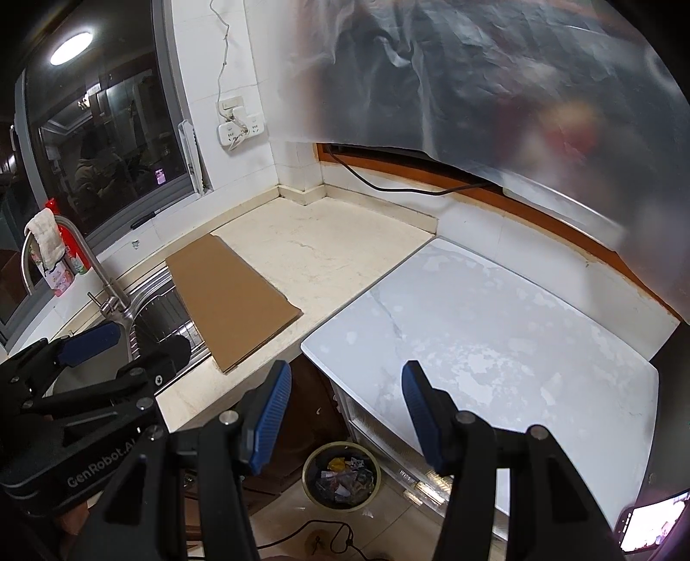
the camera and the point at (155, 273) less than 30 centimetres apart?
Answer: No
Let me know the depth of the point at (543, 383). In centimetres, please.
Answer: Approx. 28.5 centimetres
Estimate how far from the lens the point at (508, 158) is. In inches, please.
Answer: Approx. 12.1 inches
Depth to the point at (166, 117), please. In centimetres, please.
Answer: Approx. 53.9 centimetres
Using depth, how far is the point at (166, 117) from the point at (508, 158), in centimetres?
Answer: Approx. 91.7 centimetres
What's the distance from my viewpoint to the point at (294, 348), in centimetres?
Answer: Approx. 40.4 centimetres
